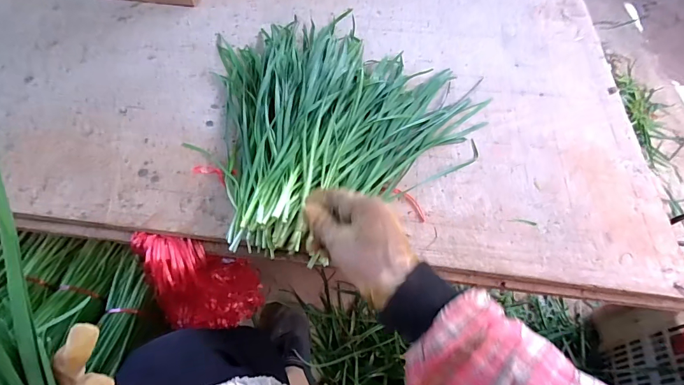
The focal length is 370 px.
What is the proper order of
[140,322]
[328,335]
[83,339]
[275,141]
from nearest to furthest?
[83,339], [275,141], [140,322], [328,335]

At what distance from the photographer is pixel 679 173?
97.3 cm

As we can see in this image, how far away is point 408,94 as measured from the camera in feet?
1.909

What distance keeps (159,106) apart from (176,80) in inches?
2.40

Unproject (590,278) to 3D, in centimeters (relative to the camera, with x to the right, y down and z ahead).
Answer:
(28.2, 9.8, 41.8)

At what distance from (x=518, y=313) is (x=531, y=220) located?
0.404 meters

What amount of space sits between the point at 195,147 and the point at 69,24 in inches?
16.97

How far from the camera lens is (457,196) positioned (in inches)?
18.89

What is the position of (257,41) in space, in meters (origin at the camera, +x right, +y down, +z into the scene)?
(-0.152, -0.270, 0.666)

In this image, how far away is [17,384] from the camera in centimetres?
21.6

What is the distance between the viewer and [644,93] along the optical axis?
3.715ft

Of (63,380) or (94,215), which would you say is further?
(94,215)

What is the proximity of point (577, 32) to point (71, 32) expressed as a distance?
928 mm

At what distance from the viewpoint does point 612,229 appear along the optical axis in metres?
0.451

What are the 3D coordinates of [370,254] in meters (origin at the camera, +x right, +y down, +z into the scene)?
(0.021, 0.046, 0.277)

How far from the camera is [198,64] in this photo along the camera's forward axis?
0.633 meters

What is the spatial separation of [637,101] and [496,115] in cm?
83.6

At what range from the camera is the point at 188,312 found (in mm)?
478

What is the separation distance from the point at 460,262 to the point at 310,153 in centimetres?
21.6

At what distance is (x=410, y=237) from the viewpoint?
446mm

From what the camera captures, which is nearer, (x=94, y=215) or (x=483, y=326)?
(x=483, y=326)

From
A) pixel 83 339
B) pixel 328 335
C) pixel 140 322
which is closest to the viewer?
pixel 83 339

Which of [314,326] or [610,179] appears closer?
[610,179]
